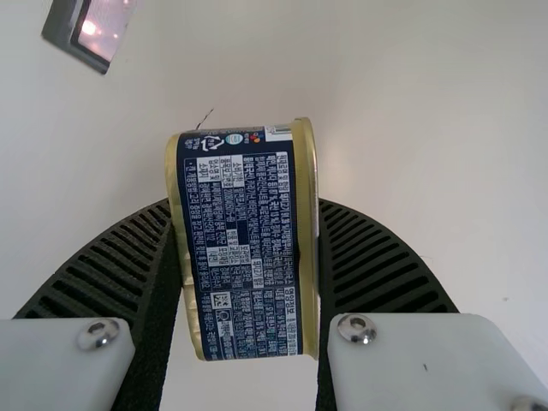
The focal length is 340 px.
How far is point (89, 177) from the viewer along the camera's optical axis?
220 mm

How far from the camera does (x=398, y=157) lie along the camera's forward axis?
0.602ft

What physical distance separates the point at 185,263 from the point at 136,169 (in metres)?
0.121

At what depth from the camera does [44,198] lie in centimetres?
22.9

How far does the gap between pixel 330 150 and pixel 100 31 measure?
0.524 ft

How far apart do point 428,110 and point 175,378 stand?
0.235 m

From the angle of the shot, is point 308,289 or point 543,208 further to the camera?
point 543,208

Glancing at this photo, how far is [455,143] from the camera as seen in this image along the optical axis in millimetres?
177

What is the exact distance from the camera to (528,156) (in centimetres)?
17.1

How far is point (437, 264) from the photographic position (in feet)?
0.617

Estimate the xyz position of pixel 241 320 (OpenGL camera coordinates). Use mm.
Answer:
(-12, -44, -121)

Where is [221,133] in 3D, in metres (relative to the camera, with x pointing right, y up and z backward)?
(-0.018, 0.022, -0.111)

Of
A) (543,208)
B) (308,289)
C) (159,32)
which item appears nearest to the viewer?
(308,289)

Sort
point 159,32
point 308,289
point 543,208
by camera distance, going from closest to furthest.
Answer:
point 308,289
point 543,208
point 159,32

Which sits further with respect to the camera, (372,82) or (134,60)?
(134,60)

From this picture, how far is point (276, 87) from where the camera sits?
190 millimetres

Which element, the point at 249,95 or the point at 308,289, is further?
the point at 249,95

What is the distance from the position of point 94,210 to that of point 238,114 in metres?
0.118

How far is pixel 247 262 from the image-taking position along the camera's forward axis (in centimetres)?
11.5

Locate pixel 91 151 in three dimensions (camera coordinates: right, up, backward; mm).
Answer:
(-120, 32, -217)

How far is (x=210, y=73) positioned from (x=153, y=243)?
12.8cm

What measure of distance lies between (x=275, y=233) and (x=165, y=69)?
14.3 cm

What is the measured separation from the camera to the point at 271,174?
4.25 inches
